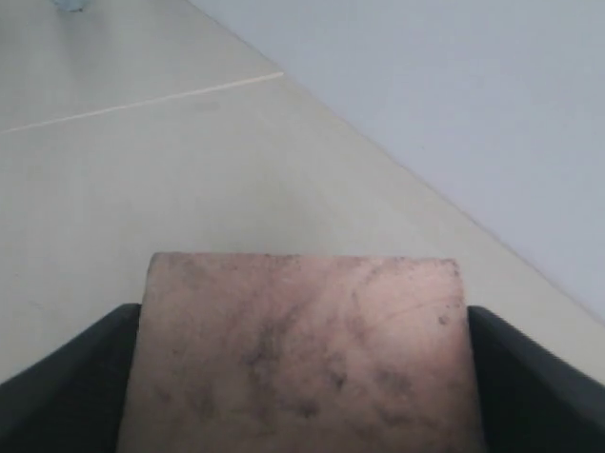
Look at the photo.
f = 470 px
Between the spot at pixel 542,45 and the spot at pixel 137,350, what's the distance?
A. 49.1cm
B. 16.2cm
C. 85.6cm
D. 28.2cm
D
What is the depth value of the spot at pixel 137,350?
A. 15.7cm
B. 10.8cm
B
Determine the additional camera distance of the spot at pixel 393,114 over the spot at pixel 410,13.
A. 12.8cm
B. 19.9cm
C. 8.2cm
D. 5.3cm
C
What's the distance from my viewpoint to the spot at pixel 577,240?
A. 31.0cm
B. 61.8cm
A
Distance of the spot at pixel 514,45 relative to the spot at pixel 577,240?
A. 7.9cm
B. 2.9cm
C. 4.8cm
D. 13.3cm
D
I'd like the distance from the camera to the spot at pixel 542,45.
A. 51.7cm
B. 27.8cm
B
